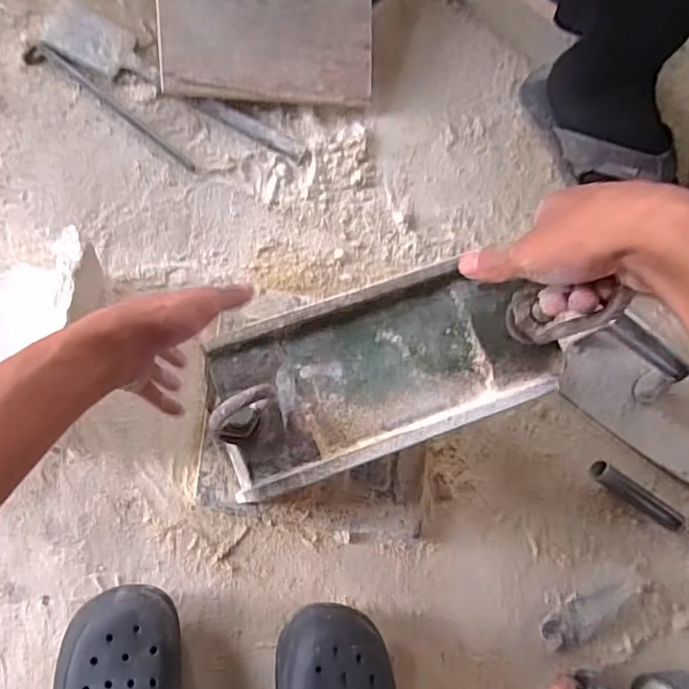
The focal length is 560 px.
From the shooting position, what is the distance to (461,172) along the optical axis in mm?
775

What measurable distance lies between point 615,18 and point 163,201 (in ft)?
1.65

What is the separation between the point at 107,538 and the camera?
0.52 metres

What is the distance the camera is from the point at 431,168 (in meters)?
0.77

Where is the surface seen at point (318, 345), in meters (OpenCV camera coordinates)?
(-0.022, 0.004, 0.406)

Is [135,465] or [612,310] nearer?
[612,310]

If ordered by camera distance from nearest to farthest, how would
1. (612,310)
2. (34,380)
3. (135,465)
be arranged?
(34,380), (612,310), (135,465)

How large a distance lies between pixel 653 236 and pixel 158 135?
54.5cm

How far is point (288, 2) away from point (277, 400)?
1.759 ft

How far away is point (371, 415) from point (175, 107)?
1.585 feet

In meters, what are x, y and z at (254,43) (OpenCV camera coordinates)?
(-0.113, -0.336, 0.697)

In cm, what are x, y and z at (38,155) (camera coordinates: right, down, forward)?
(-35.1, -21.1, 62.1)

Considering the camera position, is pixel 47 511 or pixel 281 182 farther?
pixel 281 182

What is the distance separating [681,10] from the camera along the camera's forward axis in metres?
0.68

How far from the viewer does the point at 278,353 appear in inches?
15.52

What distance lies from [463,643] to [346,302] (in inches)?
16.89

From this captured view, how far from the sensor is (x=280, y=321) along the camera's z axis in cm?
39.2

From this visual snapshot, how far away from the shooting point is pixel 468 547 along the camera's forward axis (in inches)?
25.22

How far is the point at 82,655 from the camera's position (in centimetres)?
42.9

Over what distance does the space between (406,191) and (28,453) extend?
579 mm

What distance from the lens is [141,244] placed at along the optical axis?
0.63 metres

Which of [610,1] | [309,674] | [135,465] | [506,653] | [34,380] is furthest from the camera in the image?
[610,1]

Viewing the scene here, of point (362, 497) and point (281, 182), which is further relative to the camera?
point (281, 182)
